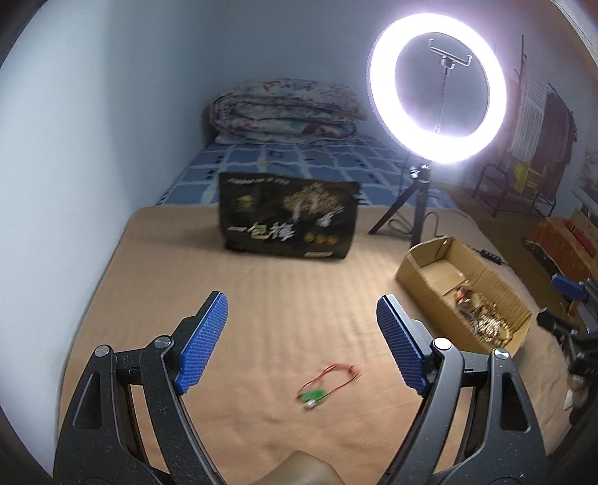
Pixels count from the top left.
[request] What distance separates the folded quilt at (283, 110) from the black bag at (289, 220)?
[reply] 30.8 inches.
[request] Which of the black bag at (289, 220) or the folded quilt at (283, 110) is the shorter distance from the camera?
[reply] The black bag.
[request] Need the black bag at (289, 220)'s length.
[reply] 9.2 inches.
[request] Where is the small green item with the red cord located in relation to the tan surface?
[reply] The small green item with the red cord is resting on the tan surface.
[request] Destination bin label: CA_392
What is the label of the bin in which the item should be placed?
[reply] The item should be placed in the bin labelled CA_392.
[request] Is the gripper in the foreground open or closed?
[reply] The gripper is open, with a wide gap between its two fingers.
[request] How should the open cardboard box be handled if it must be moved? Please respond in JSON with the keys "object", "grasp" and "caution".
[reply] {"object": "open cardboard box", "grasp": "Hold a side wall firmly but gently and keep the box level.", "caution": "Avoid tilting or crushing it, as the loose items inside could spill."}
